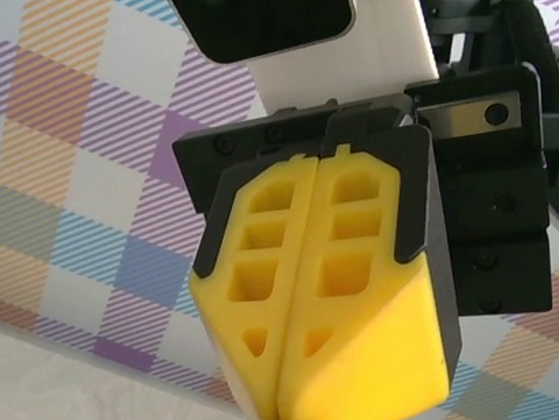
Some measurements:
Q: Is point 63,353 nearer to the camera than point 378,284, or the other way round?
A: Point 378,284.
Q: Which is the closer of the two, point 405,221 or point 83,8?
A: Point 405,221.
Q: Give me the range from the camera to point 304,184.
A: ~12.1 centimetres.
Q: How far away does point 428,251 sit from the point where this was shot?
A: ~9.8 centimetres.
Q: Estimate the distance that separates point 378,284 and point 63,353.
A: ~72.6 centimetres.
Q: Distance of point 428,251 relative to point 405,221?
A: ~0.7 centimetres.
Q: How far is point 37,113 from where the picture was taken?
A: ~65.1 centimetres.
